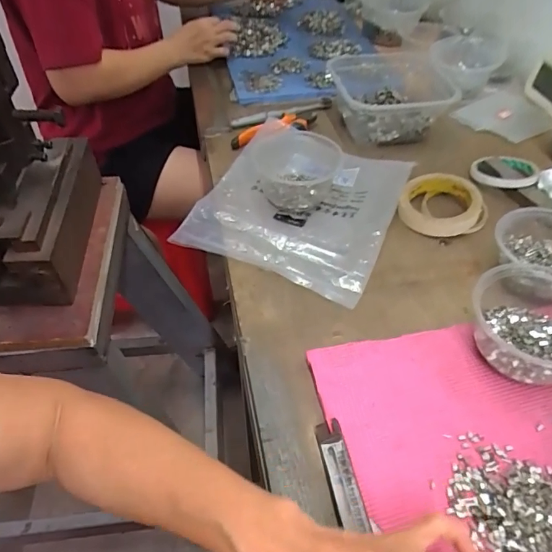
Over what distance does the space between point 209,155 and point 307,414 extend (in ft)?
1.410

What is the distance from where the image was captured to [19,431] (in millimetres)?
288

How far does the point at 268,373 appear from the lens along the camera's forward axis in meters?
0.427

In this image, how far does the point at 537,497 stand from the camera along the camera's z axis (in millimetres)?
336

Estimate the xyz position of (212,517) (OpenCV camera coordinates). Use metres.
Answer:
(-0.039, 0.150, 0.277)

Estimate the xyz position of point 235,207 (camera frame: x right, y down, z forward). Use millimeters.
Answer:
(-53, -89, 577)

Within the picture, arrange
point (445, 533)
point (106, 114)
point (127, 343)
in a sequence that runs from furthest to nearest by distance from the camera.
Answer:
1. point (127, 343)
2. point (106, 114)
3. point (445, 533)

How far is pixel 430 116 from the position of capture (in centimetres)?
65.8

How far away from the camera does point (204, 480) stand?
0.298m

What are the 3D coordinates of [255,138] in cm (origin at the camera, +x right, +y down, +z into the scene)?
(-3.0, -20.0, 64.6)

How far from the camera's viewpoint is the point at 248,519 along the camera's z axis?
0.909 feet

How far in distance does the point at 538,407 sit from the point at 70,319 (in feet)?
1.577

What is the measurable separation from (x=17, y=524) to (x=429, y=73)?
107.5 centimetres

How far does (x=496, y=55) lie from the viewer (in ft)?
2.475

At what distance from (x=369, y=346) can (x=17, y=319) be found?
1.280 ft

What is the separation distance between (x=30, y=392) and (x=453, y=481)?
1.073 feet

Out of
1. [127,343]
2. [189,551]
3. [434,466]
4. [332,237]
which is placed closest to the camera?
[434,466]

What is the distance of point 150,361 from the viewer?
1160mm

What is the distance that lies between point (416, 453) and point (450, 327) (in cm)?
14.0

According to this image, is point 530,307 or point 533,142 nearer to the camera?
point 530,307

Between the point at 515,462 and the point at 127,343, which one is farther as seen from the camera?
the point at 127,343

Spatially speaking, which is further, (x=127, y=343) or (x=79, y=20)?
(x=127, y=343)

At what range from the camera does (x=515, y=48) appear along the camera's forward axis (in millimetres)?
891
